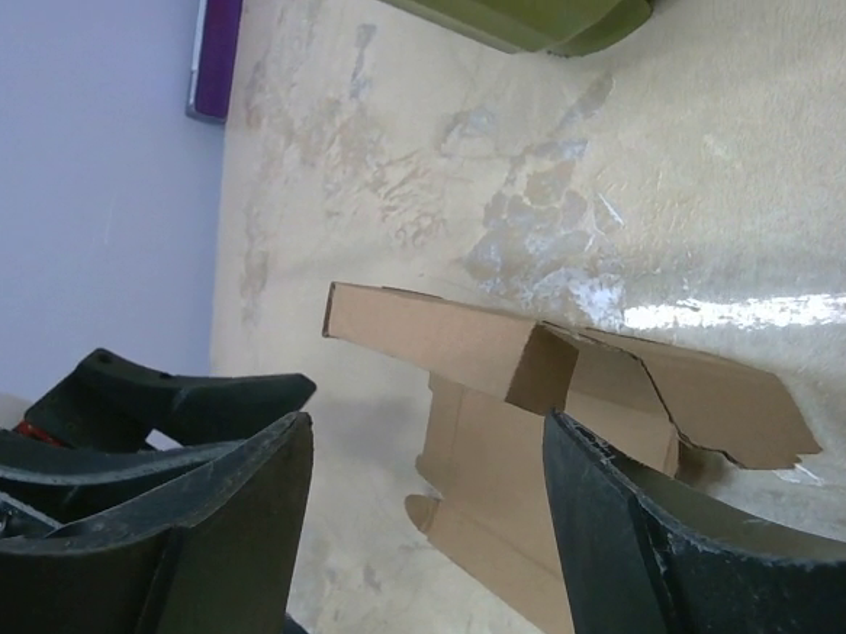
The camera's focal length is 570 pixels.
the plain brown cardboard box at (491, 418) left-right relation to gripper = right
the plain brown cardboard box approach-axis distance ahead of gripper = 7.7 centimeters
